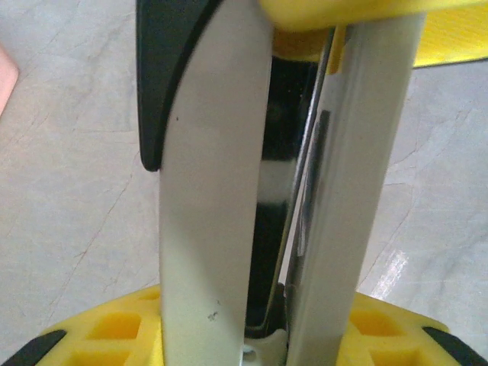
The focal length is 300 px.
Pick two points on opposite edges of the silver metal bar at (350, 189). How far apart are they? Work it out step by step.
Actual span ~ 1.1 cm
Edges: (318, 181), (378, 196)
Span in pixels = sqrt((378 - 318)**2 + (196 - 181)**2) = 62 px
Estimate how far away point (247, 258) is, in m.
0.06
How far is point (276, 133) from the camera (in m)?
0.06
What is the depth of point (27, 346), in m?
0.06
